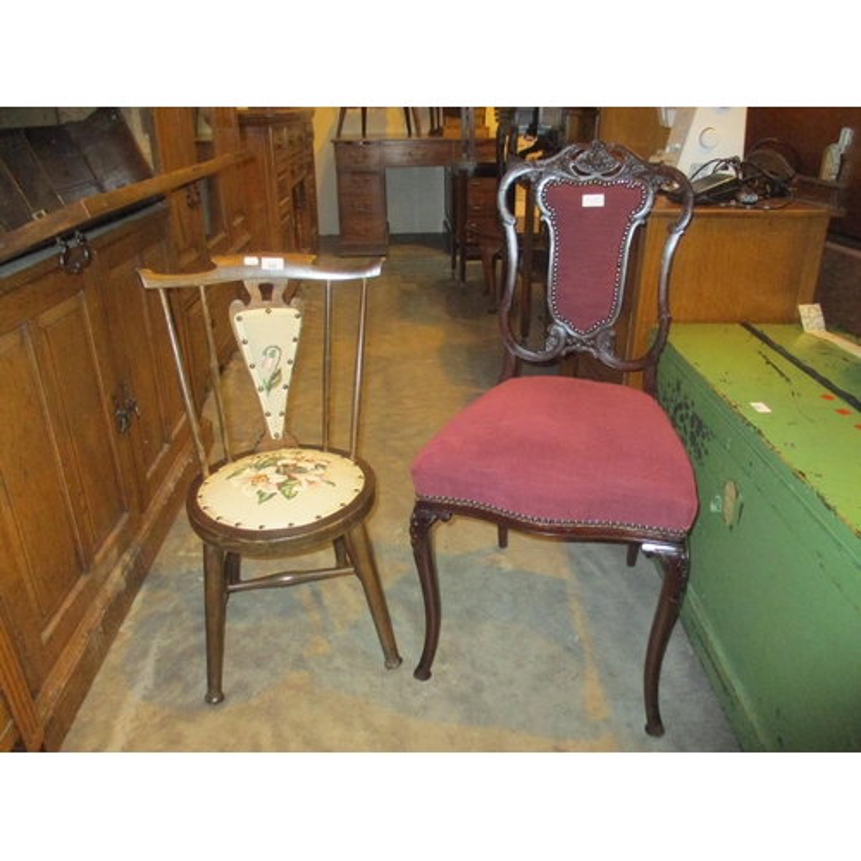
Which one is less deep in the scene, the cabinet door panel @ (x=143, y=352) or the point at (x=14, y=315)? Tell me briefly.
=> The point at (x=14, y=315), it seems.
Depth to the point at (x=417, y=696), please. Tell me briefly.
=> Depth: 1.78 m.
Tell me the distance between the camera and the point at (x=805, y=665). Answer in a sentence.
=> It's 1.49 m away.
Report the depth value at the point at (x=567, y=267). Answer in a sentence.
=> It's roughly 1.95 m from the lens.
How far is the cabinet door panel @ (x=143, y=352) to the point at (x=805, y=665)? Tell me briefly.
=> Around 1.42 m.
